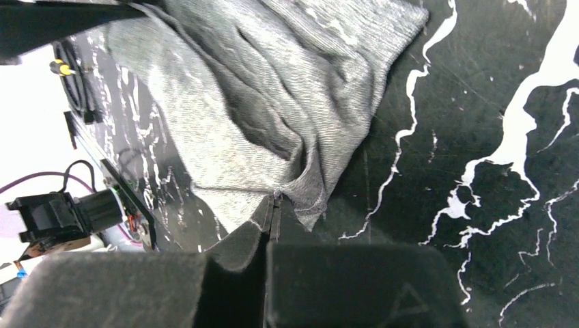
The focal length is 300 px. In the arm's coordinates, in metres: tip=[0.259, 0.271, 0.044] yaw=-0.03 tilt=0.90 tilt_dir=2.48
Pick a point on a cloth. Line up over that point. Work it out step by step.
Cloth: pixel (262, 71)
Going straight down, the gripper lands at: (316, 182)
Offset right in the image ≈ -0.028 m
Offset up in the image ≈ 0.060 m
Image right, in the arm's axes = (cos(yaw), sin(yaw)) = (cos(-0.03), sin(-0.03)) = (1.000, -0.030)
Image up, in the arm's axes = (-sin(yaw), cos(yaw)) = (0.030, 1.000)
Move = offset right × image right + offset up × image up = -0.028 × (1.000, -0.030) + 0.060 × (0.030, 1.000) = (-0.026, 0.061) m
New position = tip + move = (0.259, 0.271) + (-0.026, 0.061) = (0.233, 0.332) m
Distance to move = √((-0.026)² + 0.061²) = 0.066 m
Already lined up (within 0.02 m)? 0.066 ≥ 0.02, so no
